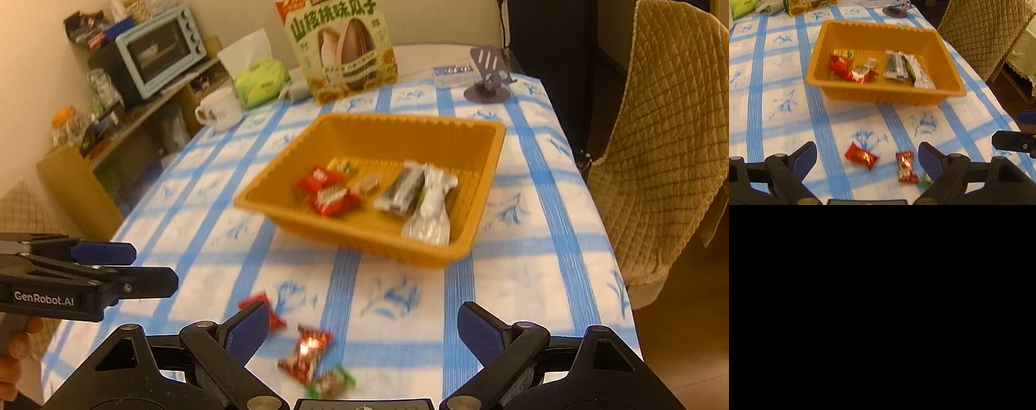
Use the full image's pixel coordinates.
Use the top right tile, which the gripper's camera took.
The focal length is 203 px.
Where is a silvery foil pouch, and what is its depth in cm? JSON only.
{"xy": [920, 76], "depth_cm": 40.4}
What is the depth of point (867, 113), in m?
0.358
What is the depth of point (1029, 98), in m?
1.488
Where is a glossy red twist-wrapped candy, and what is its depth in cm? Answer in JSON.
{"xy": [861, 155], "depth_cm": 28.3}
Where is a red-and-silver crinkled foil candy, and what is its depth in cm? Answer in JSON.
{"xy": [907, 167], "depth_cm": 28.1}
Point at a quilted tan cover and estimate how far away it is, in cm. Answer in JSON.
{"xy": [987, 24], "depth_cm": 76.5}
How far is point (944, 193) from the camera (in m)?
0.064
